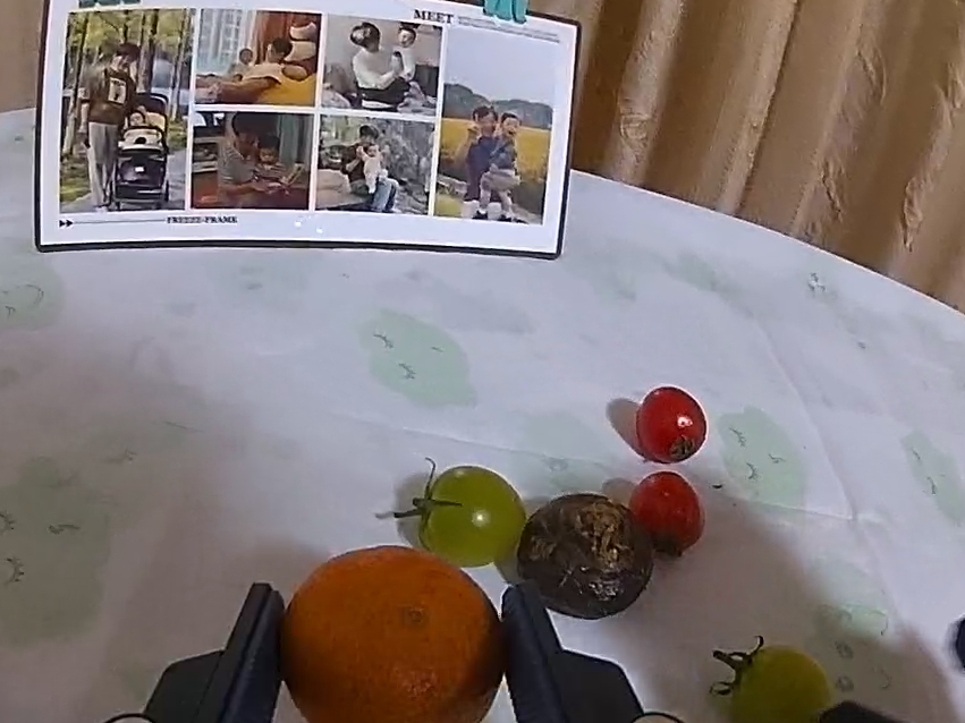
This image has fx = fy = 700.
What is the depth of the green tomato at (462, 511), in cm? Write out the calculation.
Actual size ≈ 3.1 cm
Opposite edges: (428, 483), (511, 552)
Size in pixels = √((511 - 428)² + (552 - 483)²) = 108 px
Depth = focal length × actual size / size in pixels = 700 × 3.1 / 108 = 20.1 cm
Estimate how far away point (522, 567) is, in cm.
19.5
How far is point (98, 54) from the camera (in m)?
0.295
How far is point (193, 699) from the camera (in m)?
0.084
